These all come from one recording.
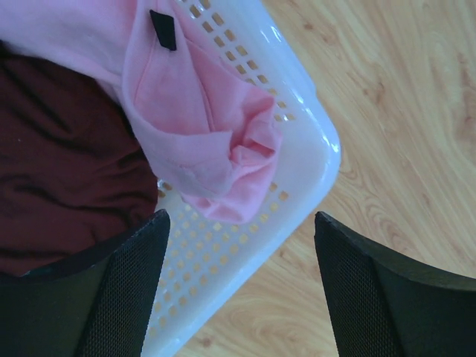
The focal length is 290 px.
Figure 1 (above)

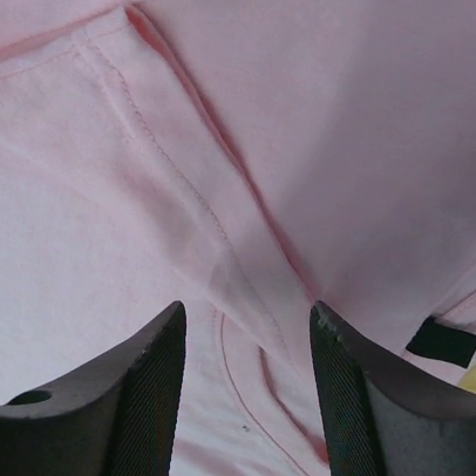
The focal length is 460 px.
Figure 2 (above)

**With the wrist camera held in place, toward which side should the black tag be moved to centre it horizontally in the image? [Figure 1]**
Right

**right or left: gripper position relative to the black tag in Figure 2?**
Left

